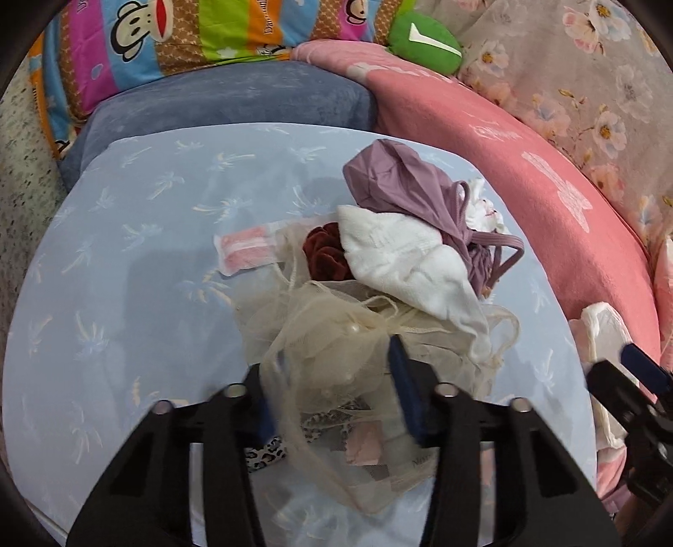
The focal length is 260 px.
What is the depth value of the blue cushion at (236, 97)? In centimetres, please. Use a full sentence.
The depth of the blue cushion at (236, 97) is 40.0 centimeters.
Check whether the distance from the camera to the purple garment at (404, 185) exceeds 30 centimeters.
no
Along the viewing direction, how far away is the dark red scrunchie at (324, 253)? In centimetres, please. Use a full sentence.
From the lens, the dark red scrunchie at (324, 253) is about 14.3 centimeters away.
